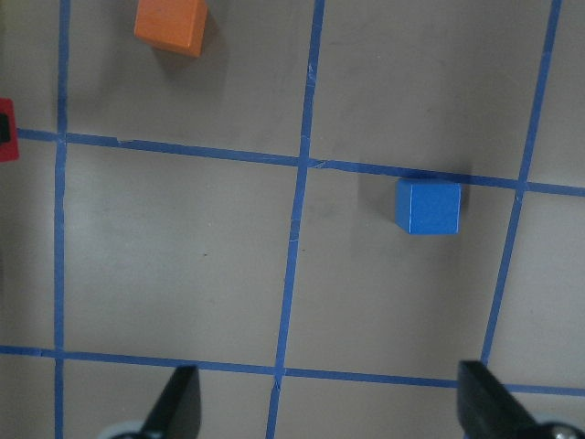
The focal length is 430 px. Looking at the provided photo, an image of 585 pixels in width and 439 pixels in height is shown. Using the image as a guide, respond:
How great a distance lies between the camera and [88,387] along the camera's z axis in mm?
479

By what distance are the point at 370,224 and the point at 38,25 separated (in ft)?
1.260

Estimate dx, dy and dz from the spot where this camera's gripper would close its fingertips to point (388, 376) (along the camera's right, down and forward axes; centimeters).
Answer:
(9.7, 12.4, 33.3)

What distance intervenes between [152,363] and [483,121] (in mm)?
444

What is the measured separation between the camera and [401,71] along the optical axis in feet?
1.410

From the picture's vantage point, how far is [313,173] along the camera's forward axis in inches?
17.51

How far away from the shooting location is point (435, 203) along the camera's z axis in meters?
0.405

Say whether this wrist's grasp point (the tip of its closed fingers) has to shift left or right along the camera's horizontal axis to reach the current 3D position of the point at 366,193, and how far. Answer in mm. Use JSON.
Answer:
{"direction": "right", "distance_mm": 65}

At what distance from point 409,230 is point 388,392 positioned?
0.210 metres

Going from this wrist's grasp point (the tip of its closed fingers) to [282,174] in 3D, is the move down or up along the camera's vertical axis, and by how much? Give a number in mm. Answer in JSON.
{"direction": "up", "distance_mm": 105}

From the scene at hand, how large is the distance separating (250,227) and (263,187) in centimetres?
4.5

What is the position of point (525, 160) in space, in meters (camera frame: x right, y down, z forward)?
(0.246, -0.063, 0.452)

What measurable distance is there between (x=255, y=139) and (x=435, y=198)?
0.188 metres

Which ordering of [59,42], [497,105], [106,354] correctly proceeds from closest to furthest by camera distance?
[59,42], [497,105], [106,354]

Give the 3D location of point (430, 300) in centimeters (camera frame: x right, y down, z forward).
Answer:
(15.2, 9.1, 47.7)

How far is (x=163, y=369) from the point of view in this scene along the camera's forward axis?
47.8 centimetres

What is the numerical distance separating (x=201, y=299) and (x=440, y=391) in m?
0.298

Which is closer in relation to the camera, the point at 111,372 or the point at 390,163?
the point at 390,163

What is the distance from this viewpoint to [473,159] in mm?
450

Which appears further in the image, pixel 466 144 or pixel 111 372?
pixel 111 372

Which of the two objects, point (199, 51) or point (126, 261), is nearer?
point (199, 51)

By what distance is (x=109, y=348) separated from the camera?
471 millimetres

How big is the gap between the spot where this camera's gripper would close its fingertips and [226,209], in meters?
0.307

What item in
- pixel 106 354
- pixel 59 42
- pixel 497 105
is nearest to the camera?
pixel 59 42

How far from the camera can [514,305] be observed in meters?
0.483

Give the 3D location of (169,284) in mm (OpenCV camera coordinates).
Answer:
(-135, 71, 460)

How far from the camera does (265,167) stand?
1.448 ft
